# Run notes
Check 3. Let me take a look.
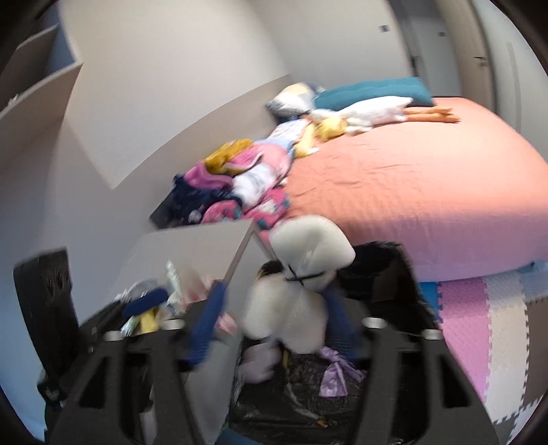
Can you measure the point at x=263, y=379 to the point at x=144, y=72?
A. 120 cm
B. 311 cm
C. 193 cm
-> A.
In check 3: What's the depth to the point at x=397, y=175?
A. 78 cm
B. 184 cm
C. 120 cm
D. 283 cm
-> A.
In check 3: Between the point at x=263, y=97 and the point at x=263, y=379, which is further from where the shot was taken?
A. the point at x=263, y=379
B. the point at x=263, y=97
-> B.
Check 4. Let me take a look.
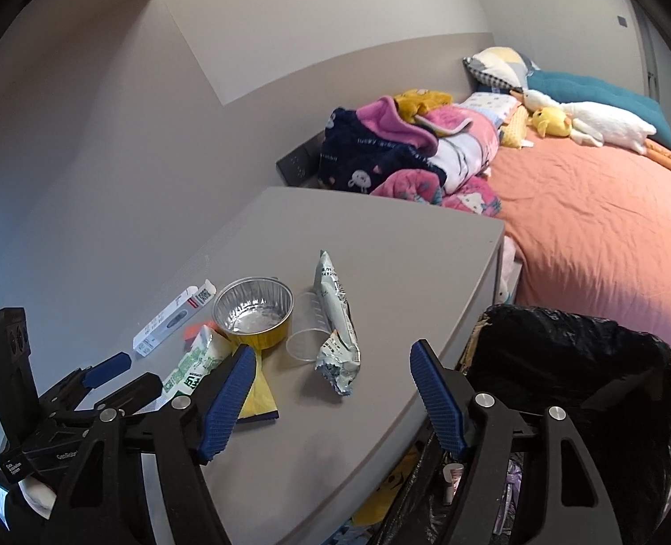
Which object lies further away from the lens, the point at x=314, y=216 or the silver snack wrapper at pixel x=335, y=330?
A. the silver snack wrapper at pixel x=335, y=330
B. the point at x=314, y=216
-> B.
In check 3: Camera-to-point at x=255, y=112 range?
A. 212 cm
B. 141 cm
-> B.
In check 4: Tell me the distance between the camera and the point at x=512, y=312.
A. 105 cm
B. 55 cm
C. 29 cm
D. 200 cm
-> C.
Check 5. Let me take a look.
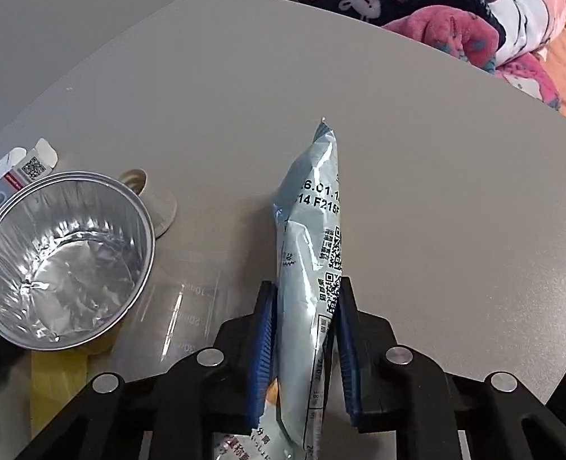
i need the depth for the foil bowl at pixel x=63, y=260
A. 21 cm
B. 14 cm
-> B.
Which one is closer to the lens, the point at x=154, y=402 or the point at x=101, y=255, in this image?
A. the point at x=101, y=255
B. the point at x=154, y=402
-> B.
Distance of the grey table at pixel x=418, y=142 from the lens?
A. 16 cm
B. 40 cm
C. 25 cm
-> A.
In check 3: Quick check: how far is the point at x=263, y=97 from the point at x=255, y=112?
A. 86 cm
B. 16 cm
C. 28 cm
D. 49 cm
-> C.
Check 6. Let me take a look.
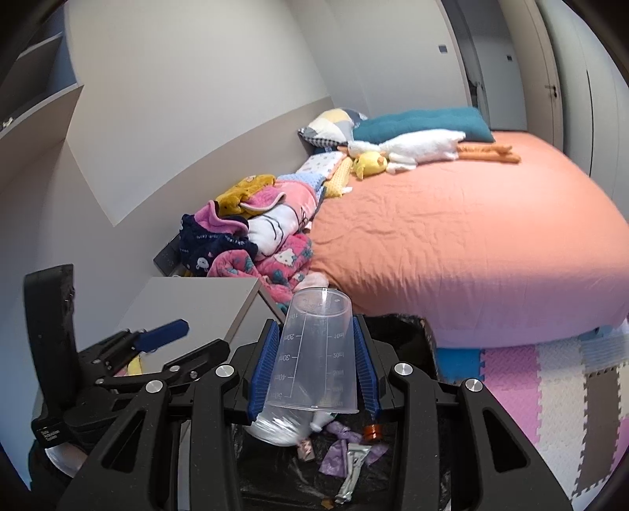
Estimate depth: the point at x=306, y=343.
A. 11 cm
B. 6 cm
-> A.
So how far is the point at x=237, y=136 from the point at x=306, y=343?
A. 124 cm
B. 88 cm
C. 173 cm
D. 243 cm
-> A.
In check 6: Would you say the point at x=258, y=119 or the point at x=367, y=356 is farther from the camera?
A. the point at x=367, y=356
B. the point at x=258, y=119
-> B.
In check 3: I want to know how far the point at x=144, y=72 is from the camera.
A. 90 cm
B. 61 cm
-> B.
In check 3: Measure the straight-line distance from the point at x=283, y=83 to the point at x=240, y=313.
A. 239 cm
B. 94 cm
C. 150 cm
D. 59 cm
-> A.
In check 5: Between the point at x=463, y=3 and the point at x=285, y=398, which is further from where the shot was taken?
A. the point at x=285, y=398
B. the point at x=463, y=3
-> B.
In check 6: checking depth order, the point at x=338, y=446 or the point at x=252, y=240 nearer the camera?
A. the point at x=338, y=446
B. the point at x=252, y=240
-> A.
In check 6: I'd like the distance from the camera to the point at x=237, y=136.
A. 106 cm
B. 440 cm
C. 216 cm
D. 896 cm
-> A.
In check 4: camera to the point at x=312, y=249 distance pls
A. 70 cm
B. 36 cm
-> B.
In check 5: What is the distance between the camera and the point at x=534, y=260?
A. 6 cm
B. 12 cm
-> B.
